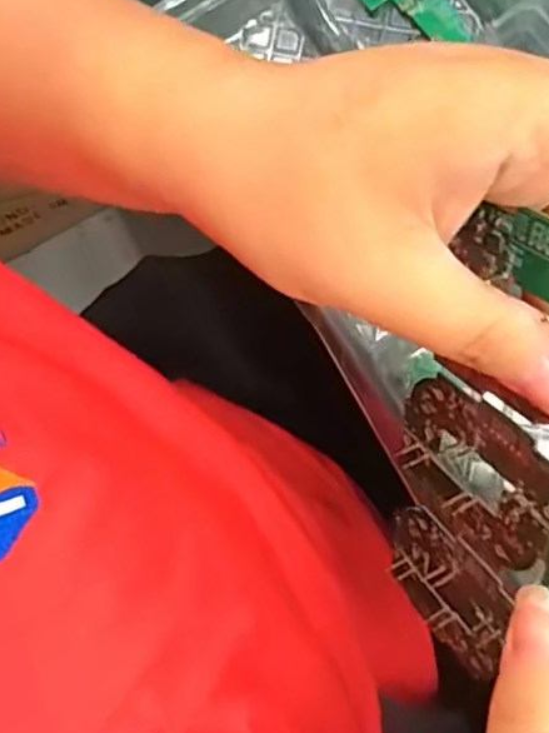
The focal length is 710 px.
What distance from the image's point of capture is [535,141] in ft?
0.430

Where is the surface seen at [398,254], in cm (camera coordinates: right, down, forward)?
(2.7, -2.5, 14.9)

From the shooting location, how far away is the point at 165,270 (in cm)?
53.1

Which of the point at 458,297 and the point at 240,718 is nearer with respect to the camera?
the point at 458,297

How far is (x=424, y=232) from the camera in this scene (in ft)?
0.484

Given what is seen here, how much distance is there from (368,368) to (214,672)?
13.3 cm

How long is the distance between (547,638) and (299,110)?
0.420 ft

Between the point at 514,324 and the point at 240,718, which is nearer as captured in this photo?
the point at 514,324

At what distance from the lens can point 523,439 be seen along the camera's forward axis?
184 mm

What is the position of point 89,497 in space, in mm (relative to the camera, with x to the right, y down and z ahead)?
(-52, 36, 221)

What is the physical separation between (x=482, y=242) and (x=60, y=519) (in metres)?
0.139

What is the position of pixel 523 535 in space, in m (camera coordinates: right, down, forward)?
(0.070, 0.046, 0.196)

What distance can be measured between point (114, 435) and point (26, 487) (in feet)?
0.140

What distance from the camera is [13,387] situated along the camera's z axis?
235mm

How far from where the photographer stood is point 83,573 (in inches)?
8.35

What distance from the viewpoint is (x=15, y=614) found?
7.85 inches

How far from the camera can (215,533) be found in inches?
10.12

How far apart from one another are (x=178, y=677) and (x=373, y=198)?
0.149 metres

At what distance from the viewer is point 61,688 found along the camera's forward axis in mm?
201

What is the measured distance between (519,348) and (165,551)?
130 mm
